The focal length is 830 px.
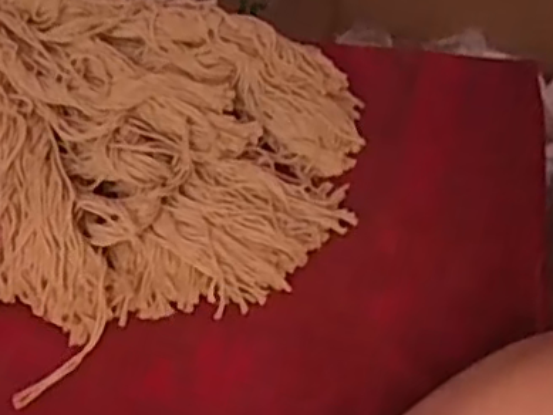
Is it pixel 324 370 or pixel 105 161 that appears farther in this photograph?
pixel 105 161

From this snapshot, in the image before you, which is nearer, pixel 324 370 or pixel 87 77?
pixel 324 370

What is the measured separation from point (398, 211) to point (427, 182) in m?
0.030

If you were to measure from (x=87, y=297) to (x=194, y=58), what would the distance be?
6.67 inches

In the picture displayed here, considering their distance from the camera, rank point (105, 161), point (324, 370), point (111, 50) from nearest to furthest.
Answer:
point (324, 370), point (105, 161), point (111, 50)

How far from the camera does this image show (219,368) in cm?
41.5

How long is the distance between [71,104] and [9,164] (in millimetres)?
52

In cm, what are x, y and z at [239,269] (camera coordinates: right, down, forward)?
(-2.0, 3.3, 44.9)

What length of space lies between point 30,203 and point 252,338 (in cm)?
14.0

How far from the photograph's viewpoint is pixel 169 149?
1.534 feet

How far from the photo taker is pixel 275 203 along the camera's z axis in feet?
1.555

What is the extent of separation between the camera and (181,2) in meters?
0.525

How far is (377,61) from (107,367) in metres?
0.279

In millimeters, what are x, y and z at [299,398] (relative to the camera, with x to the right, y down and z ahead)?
(11, 91, 405)

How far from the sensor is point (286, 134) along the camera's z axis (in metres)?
0.520

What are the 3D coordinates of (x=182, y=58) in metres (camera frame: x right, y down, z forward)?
(-0.059, -0.094, 0.514)

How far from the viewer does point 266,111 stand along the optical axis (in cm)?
52.3

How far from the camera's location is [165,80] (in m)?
0.493

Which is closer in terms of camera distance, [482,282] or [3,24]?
[482,282]

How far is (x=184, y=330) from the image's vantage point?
0.432m

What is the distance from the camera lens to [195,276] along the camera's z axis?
1.471 feet

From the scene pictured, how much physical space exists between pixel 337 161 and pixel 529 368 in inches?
8.48

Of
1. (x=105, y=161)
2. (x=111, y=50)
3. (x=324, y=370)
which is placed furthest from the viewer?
(x=111, y=50)
